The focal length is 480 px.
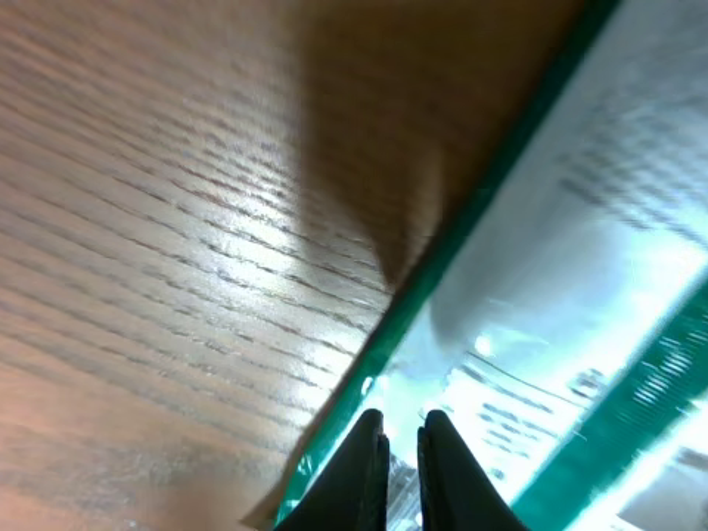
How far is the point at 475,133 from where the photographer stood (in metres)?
0.101

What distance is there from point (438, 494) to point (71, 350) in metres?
0.108

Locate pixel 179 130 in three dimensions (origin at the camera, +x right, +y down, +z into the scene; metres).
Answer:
(-0.037, -0.029, 0.105)

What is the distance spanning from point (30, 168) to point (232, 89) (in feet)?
0.160

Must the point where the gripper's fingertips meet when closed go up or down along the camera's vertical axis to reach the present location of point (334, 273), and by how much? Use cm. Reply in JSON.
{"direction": "up", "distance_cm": 3.2}

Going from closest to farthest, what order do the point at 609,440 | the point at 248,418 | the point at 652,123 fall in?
the point at 652,123 → the point at 609,440 → the point at 248,418

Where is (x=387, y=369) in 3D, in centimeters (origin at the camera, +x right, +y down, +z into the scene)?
(0.8, 2.5, 11.5)

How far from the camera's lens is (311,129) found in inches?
4.05

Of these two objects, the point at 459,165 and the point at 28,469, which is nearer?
the point at 459,165

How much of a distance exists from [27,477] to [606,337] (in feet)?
0.545

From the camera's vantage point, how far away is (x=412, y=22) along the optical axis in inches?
3.67

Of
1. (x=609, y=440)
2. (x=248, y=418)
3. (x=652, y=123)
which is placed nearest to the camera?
(x=652, y=123)

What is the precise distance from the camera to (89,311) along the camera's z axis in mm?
125

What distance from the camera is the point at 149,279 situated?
0.394 feet

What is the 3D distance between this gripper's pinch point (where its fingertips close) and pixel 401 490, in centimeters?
4.2

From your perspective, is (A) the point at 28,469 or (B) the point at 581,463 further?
(A) the point at 28,469

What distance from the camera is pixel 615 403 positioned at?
0.108 m

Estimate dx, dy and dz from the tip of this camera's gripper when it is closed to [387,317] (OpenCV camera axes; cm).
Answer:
(0.0, -2.1, 2.5)

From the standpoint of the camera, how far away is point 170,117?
0.104 meters

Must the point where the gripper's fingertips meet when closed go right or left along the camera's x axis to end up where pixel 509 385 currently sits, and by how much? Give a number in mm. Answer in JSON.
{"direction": "right", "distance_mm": 29}

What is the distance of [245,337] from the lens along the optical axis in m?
0.125

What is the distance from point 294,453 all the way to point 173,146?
0.294ft

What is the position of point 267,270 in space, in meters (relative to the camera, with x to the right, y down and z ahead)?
(-0.020, 0.001, 0.117)

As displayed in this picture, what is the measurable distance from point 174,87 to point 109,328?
0.063 m

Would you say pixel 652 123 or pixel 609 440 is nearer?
pixel 652 123

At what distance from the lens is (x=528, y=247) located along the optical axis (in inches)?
3.94

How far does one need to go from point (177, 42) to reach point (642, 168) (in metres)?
0.096
